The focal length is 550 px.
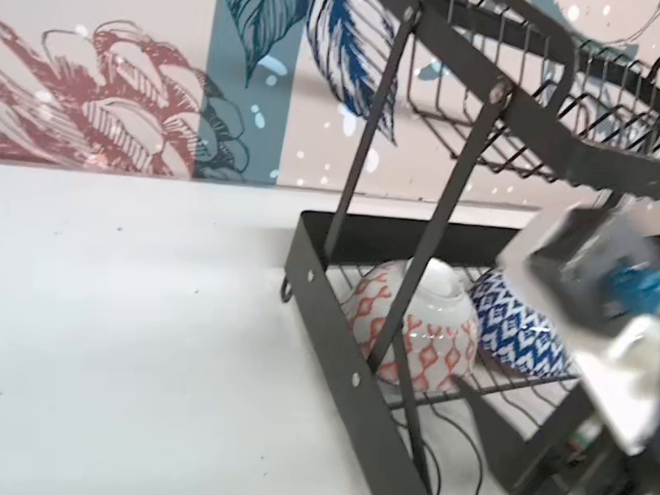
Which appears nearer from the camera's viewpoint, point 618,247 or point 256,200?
point 618,247

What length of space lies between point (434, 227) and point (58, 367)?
0.24 m

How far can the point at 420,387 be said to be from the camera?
397 millimetres

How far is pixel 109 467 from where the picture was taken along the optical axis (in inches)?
12.86

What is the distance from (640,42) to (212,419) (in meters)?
0.71

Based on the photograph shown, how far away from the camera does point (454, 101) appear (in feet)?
2.21

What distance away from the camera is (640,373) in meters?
0.18

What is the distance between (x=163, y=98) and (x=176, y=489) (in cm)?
35.9

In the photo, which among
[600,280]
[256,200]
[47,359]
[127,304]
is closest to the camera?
[600,280]

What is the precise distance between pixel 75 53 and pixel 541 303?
476mm

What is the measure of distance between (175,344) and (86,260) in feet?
0.32

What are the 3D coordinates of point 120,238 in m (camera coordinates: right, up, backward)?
(-0.158, 0.005, -0.476)

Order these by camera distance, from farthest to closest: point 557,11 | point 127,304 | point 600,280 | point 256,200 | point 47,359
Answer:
point 557,11 → point 256,200 → point 127,304 → point 47,359 → point 600,280

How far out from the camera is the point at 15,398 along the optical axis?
348 mm

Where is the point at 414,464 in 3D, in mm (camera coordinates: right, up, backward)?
(46, -108, -281)

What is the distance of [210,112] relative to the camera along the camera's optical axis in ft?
1.92

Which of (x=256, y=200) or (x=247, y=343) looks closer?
(x=247, y=343)

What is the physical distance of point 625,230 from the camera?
0.540ft

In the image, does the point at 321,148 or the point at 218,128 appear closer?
the point at 218,128

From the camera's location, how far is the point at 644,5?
669mm

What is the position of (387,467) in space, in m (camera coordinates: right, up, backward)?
(0.034, -0.116, -0.304)

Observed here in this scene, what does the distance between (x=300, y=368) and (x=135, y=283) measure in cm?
13.5

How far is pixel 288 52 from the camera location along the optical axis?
0.58m
